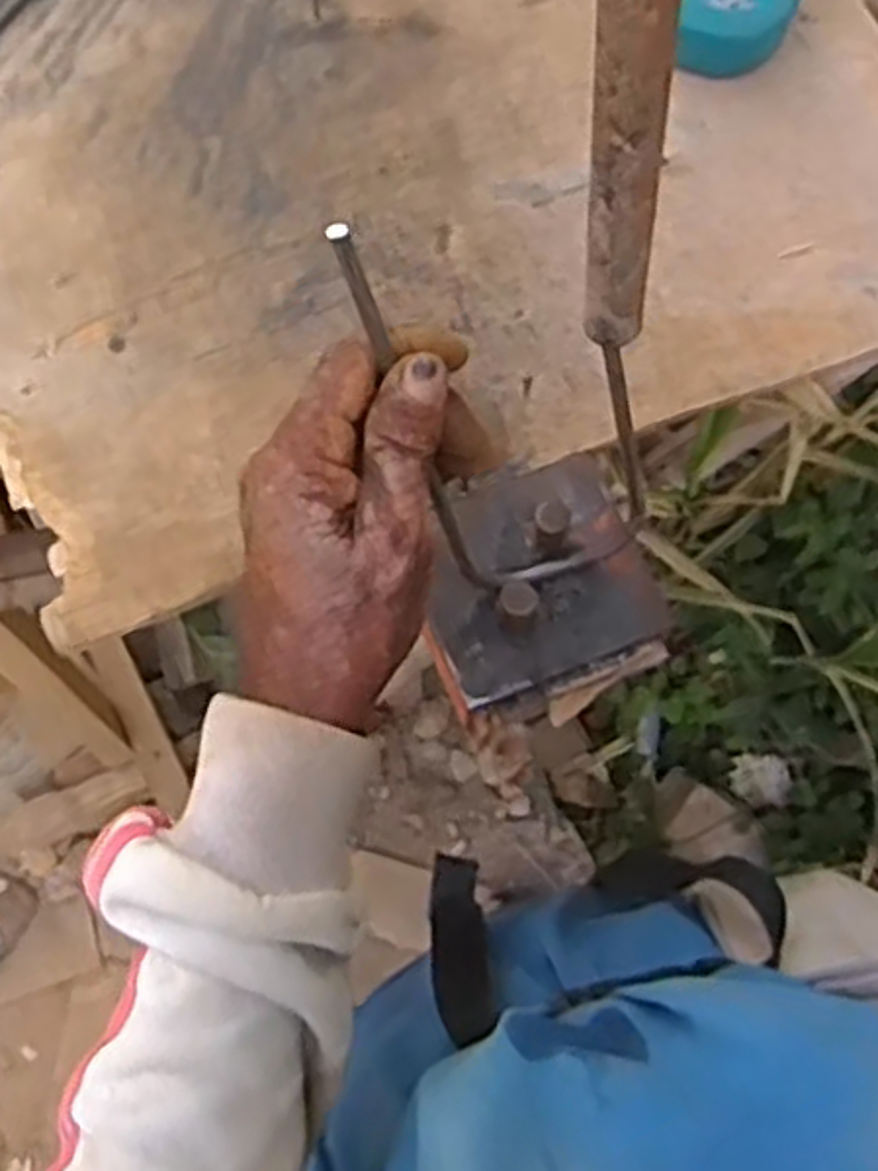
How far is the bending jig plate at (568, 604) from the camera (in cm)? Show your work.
Edges: (434, 644), (639, 546)
Real size ≈ 9.7 cm
Apparent size = √((639 - 434)² + (644 - 546)²) = 227 px
Focal length ≈ 1170 px
Depth = focal length · real size / apparent size = 1170 · 9.7 / 227 = 50.0 cm
